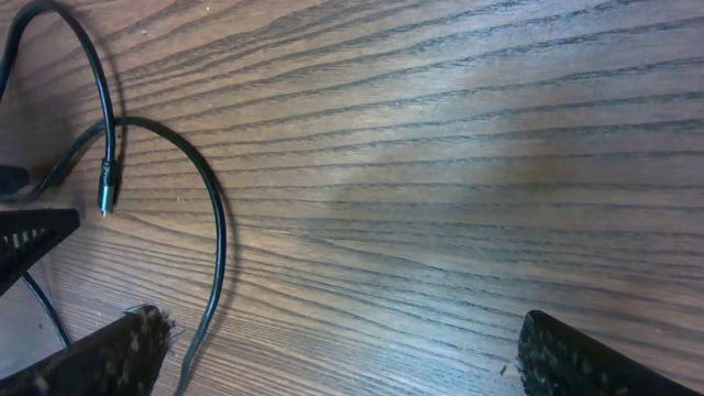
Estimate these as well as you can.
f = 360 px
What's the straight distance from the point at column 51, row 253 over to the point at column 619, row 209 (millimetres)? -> 363
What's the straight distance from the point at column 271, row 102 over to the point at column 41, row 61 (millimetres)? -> 175
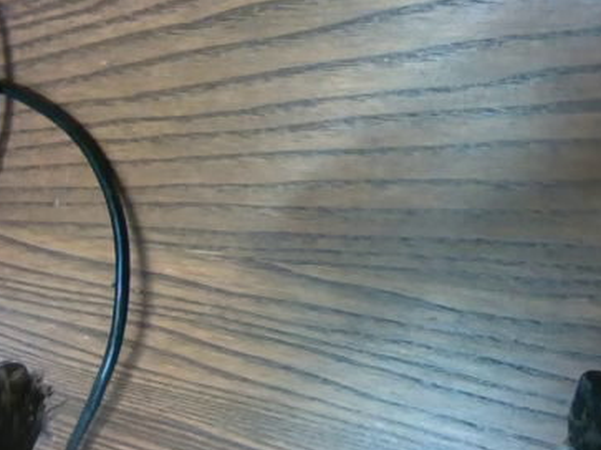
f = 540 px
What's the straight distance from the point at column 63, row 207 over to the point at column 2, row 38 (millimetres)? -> 67
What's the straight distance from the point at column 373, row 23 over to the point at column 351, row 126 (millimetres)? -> 29
